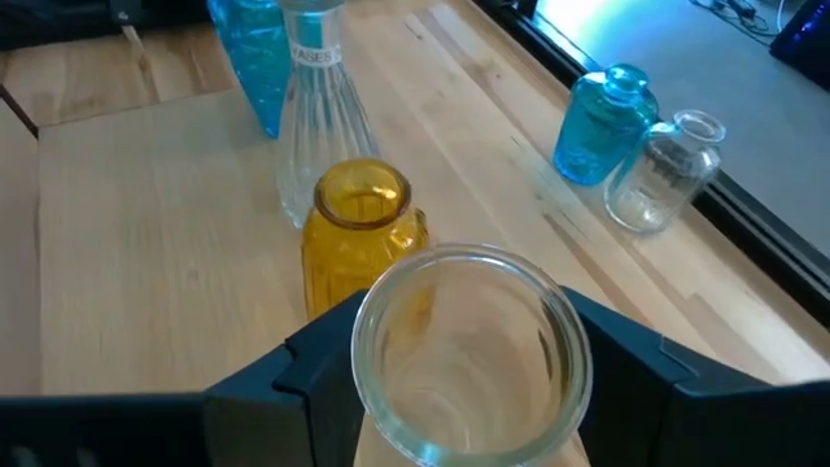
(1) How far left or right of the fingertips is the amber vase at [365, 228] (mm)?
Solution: 31 millimeters left.
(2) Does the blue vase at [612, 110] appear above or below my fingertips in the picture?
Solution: Above.
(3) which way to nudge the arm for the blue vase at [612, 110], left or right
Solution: Right.
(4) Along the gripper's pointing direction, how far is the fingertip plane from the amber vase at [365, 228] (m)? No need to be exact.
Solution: Approx. 0.05 meters.
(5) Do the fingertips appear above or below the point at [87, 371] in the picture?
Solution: Above.
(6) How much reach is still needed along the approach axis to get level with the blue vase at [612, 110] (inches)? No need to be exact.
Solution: Approx. 10 inches.
